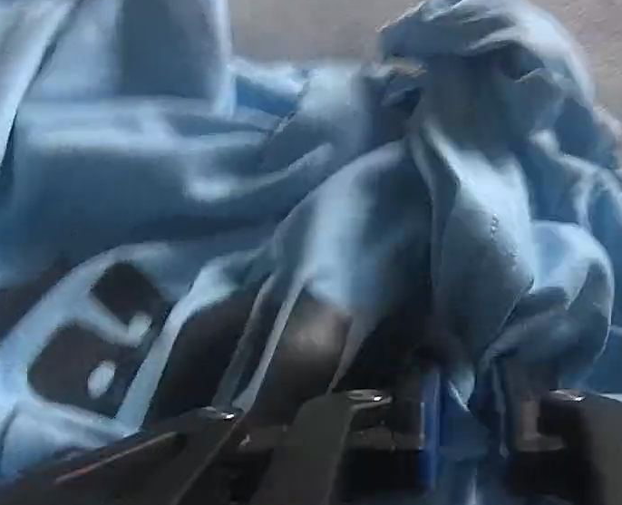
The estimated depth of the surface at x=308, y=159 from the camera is eighteen centimetres.
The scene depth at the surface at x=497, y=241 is thirteen centimetres.
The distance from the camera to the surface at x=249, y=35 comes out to twenty-six centimetres.
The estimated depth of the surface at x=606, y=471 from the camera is seven centimetres.
